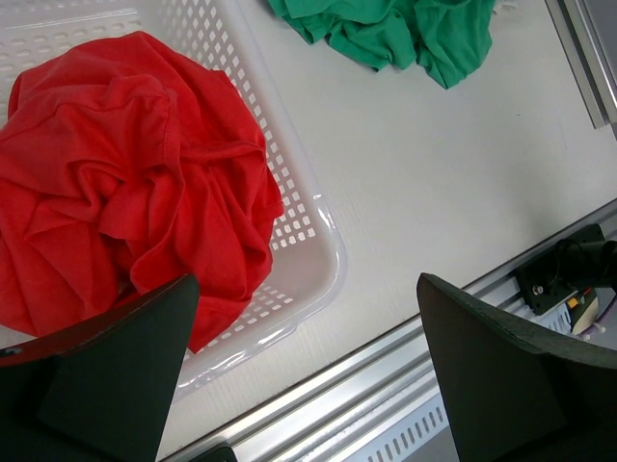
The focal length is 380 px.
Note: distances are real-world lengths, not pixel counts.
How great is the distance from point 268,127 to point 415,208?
9.29 inches

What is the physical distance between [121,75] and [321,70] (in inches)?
9.78

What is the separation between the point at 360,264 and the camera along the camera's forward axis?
41.7 cm

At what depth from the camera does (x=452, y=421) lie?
114mm

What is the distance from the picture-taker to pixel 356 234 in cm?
42.0

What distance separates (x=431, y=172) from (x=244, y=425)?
1.167ft

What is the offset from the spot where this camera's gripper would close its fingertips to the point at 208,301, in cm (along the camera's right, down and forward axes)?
(-6.9, 2.7, 11.0)

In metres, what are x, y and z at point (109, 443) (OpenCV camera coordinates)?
(-0.046, 0.047, 0.086)

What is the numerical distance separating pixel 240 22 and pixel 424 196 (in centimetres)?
28.9

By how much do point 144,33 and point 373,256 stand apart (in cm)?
29.8

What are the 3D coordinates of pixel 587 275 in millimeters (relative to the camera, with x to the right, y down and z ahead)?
(362, 51, 489)

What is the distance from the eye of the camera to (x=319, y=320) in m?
0.389

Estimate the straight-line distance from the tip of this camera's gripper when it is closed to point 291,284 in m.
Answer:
0.156

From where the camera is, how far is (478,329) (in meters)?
0.095

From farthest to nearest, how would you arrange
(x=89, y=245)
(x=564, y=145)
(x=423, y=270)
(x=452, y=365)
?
(x=564, y=145) > (x=423, y=270) > (x=89, y=245) > (x=452, y=365)

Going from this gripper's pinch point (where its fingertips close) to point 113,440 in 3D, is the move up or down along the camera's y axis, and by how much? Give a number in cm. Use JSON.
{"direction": "down", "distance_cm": 3.0}

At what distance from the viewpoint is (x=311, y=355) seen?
1.248 feet

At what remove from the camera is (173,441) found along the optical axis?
1.054ft

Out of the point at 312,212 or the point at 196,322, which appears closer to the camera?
the point at 196,322

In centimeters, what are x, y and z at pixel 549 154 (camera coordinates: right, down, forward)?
(36.6, -12.7, 57.4)

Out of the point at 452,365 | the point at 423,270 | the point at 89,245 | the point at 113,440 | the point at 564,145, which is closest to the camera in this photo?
the point at 113,440

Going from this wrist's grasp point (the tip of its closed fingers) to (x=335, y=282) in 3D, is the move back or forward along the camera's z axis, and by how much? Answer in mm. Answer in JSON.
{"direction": "forward", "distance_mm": 135}

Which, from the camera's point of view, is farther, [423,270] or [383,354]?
[423,270]

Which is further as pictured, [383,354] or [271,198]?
[383,354]

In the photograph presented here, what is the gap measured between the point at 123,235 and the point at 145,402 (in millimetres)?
174

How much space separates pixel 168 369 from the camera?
0.393 ft

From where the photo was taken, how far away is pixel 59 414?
69 mm
